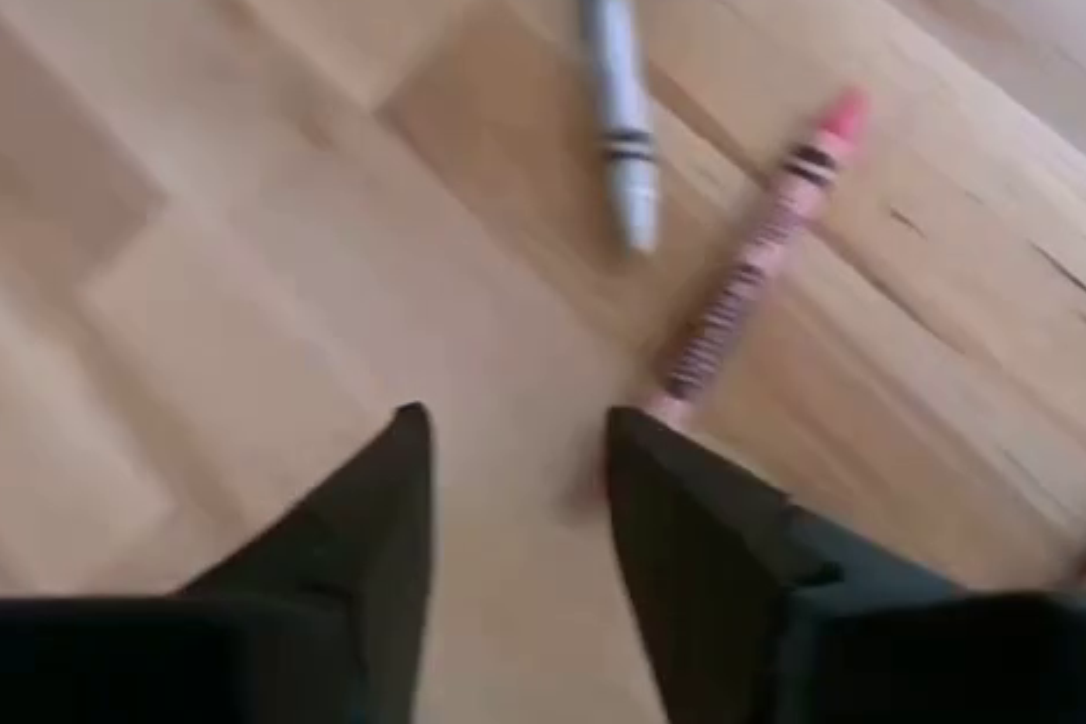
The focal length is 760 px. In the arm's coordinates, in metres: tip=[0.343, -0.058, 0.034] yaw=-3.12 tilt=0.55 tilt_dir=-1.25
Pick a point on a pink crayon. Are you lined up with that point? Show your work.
Pink crayon: pixel (759, 250)
Going straight down, the gripper lands at: (550, 434)
Gap right in the picture: about 0.043 m
Gap up in the picture: about 0.036 m
Picture right, in the arm's axes = (cos(yaw), sin(yaw)) = (cos(-3.12), sin(-3.12)) = (-1.000, -0.022)
Picture up, in the arm's axes = (-sin(yaw), cos(yaw)) = (0.022, -1.000)
Move = gap right * picture right + gap up * picture up = 0.043 * (-1.000, -0.022) + 0.036 * (0.022, -1.000) = (-0.042, -0.037) m
Goal = tip + move = (0.343, -0.058) + (-0.042, -0.037) = (0.301, -0.095) m
Distance to move = sqrt((-0.042)^2 + (-0.037)^2) = 0.056 m
Lined up (within 0.02 m)? 0.056 >= 0.02, so no
